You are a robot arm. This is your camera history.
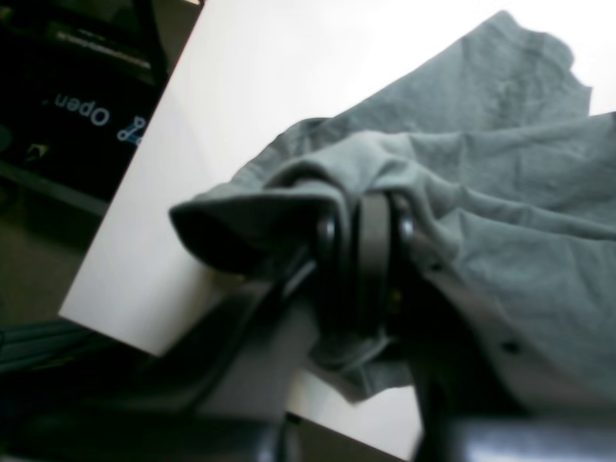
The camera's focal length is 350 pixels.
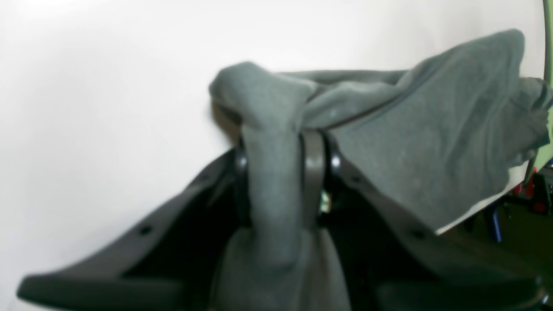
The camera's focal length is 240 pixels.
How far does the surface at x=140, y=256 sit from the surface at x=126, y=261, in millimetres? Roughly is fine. Approx. 3 mm.
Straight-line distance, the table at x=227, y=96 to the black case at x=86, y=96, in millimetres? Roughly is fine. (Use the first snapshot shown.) Approx. 694 mm.
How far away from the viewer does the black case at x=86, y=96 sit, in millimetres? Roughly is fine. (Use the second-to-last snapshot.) Approx. 828 mm.
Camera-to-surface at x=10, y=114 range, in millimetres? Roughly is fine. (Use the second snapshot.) Approx. 81 mm.
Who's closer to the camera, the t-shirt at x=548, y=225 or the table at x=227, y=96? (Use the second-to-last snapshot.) The t-shirt.
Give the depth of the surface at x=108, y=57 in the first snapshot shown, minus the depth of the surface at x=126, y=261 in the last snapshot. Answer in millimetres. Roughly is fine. 765 mm.
